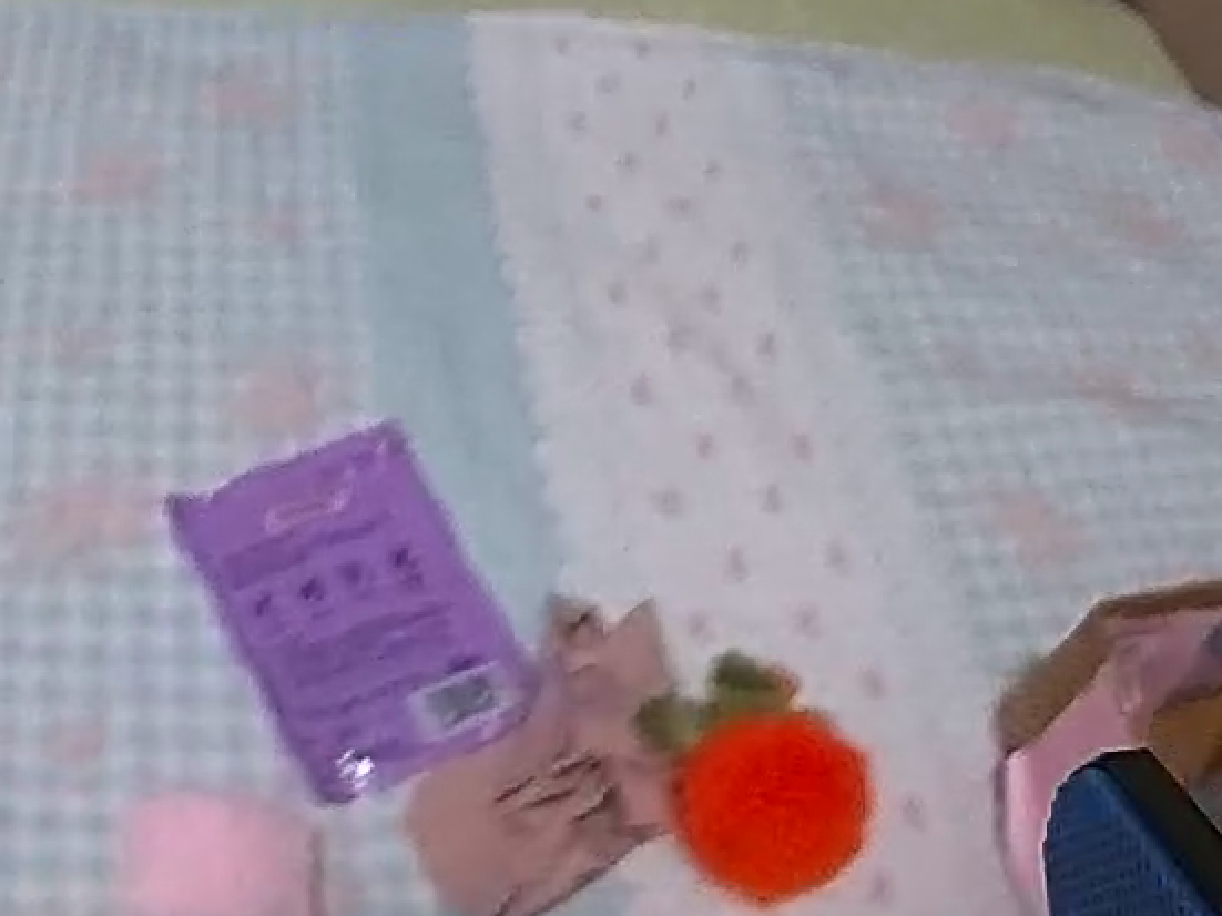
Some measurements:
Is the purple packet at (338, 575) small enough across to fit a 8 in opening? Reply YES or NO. YES
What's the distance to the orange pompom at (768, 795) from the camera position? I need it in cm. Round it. About 49 cm.
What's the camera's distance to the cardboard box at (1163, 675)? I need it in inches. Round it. Somewhere near 18 in.
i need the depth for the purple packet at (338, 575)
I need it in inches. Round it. 22 in from the camera.
